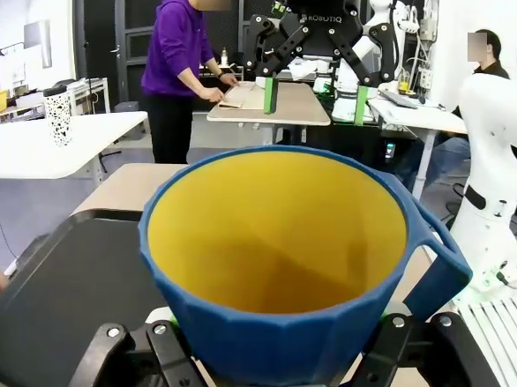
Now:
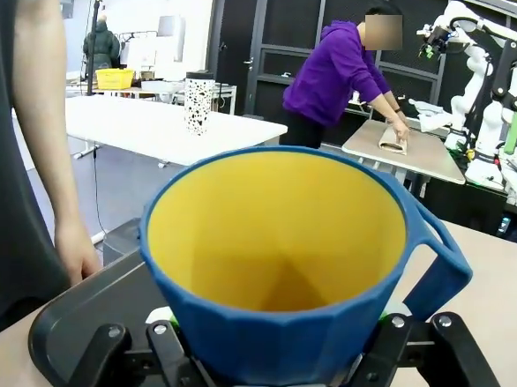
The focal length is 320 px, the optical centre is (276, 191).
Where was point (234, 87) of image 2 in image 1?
[104, 79]
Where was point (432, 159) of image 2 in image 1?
[301, 107]
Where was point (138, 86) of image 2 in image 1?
[14, 105]
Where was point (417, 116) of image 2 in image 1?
[287, 67]
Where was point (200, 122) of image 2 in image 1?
[64, 133]
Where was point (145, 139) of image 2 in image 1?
[21, 163]
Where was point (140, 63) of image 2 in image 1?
[12, 79]
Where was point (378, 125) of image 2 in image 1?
[245, 85]
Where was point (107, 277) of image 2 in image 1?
[9, 291]
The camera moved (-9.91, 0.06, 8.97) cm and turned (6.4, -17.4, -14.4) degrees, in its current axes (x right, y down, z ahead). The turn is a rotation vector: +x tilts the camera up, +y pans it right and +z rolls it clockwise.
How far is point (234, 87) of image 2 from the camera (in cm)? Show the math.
In image 1: (104, 79)
Lens distortion: too large to triangulate
Depth ≈ 370.7 cm
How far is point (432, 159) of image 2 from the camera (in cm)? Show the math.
In image 1: (301, 107)
Lens distortion: too large to triangulate
Depth ≈ 151.8 cm
